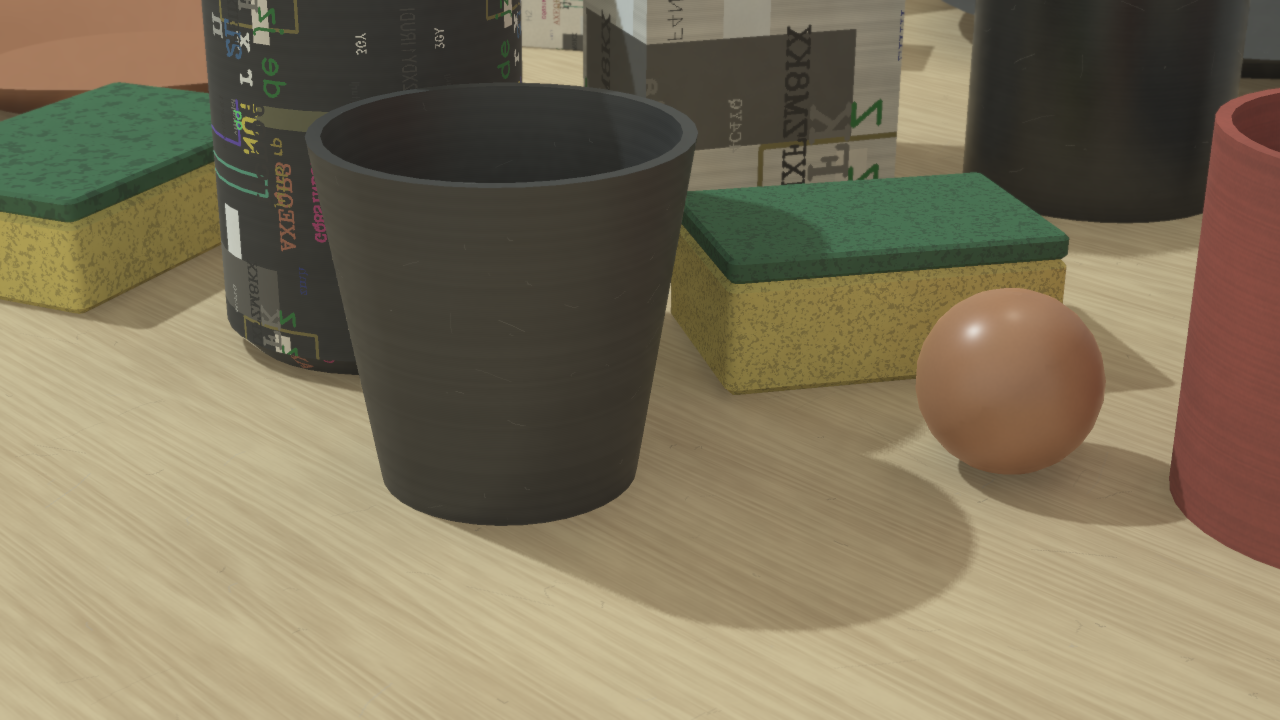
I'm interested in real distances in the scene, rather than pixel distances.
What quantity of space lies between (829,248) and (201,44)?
0.404 metres

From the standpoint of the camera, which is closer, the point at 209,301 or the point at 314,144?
the point at 314,144

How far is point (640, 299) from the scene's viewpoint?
1.203ft

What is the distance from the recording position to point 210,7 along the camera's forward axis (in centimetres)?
42.9

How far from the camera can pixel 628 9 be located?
56.2 cm

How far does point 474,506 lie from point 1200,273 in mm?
153

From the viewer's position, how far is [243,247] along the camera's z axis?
44.4 centimetres

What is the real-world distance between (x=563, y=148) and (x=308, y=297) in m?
0.074

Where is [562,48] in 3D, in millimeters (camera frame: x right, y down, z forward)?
(-32, -128, 768)

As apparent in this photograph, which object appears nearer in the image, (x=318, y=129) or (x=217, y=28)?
(x=318, y=129)

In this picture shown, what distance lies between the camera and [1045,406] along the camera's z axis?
37.9cm

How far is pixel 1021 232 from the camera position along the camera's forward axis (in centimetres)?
44.6

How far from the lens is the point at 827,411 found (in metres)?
0.432

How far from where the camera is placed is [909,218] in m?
0.455

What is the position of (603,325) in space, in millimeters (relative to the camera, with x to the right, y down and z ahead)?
(-7, -7, 362)

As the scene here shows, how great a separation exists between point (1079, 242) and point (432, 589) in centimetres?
26.7

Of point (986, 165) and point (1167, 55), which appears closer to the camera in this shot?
point (1167, 55)
